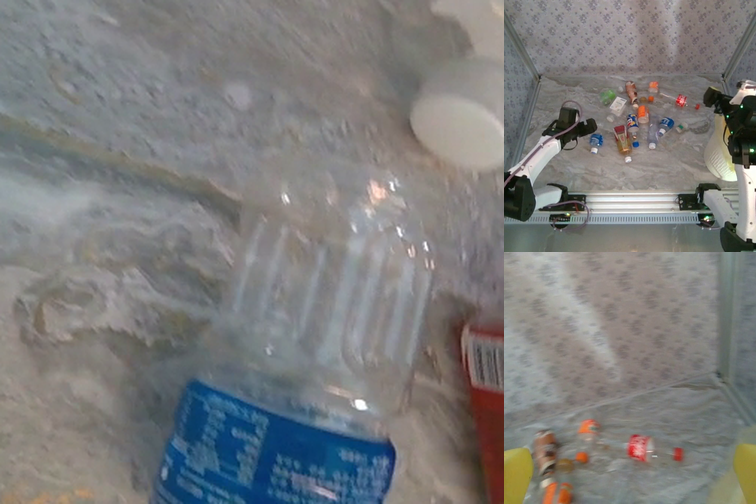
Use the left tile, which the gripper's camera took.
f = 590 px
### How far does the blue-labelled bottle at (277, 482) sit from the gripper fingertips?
I estimate 5.8 cm.

